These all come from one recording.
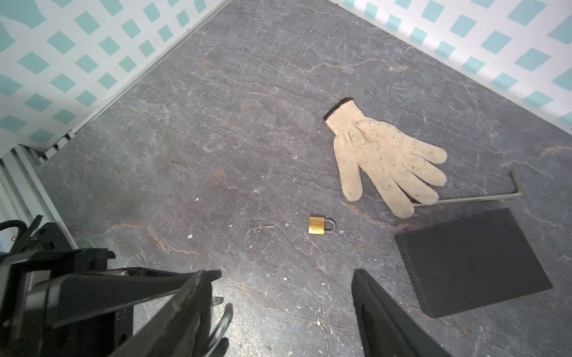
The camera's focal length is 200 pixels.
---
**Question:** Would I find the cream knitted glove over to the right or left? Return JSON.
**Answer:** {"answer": "right"}

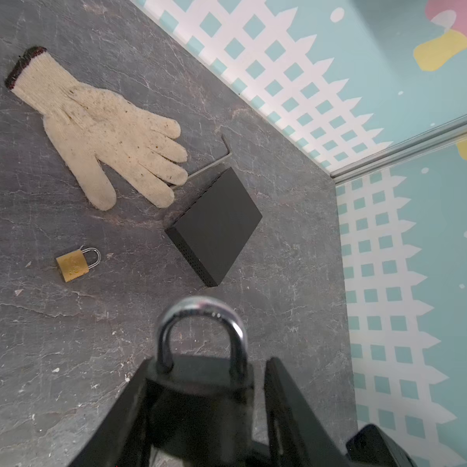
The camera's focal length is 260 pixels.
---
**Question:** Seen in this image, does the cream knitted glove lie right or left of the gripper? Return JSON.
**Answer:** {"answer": "left"}

